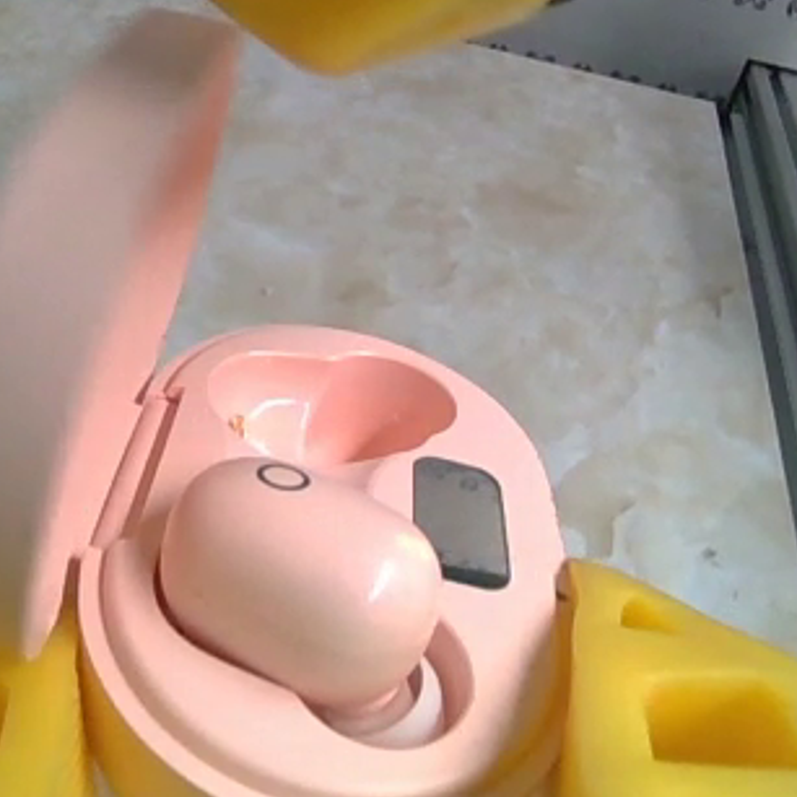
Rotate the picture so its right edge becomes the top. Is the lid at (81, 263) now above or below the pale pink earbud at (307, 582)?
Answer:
below
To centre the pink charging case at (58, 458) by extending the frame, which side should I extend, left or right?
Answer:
left
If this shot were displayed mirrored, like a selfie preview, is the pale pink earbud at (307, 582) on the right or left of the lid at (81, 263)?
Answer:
left
